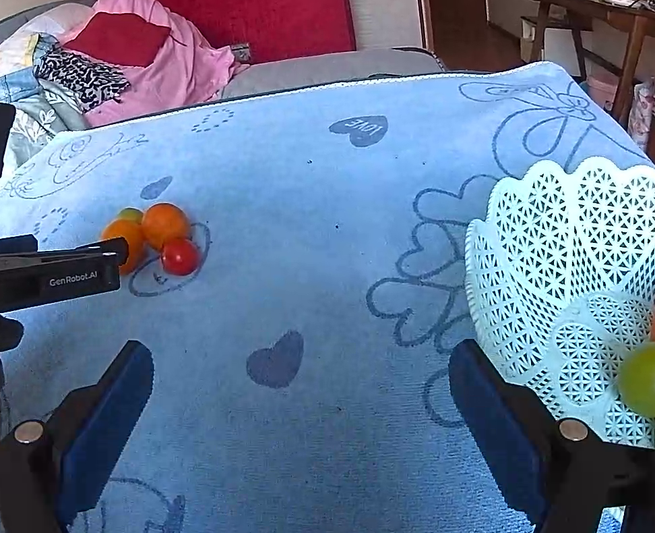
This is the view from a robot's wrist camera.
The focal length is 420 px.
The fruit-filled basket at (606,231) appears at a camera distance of 0.21 metres.
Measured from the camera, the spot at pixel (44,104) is 0.93 metres away.
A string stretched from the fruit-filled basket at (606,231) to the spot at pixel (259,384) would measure 0.22 metres.
